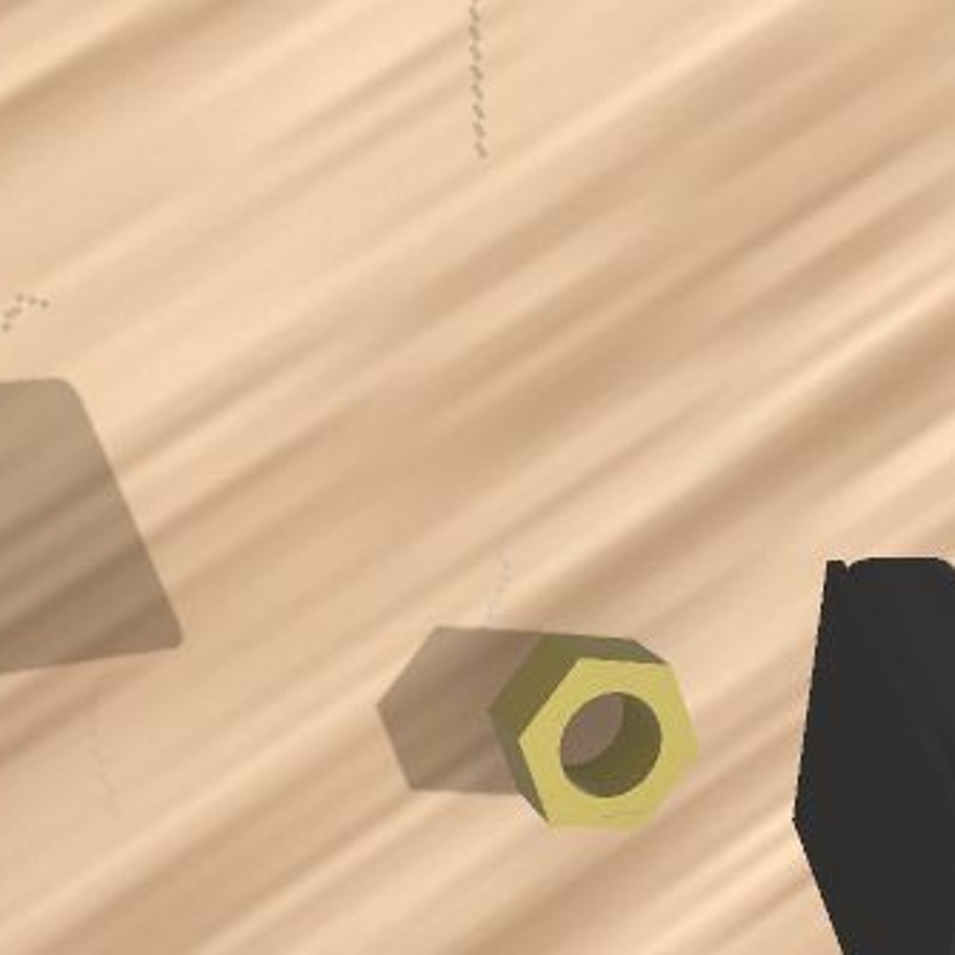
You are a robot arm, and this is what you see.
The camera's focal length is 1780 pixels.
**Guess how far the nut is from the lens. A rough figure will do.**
17 cm

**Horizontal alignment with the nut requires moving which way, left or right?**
right

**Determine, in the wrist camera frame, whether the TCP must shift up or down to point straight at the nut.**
down

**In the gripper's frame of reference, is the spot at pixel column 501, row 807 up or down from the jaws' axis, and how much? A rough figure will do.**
down by 3 cm

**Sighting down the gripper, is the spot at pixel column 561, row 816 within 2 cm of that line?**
no

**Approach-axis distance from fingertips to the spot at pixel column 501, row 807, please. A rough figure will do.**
3 cm

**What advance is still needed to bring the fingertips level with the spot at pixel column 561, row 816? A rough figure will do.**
2 cm

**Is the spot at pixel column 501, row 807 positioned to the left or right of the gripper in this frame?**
right

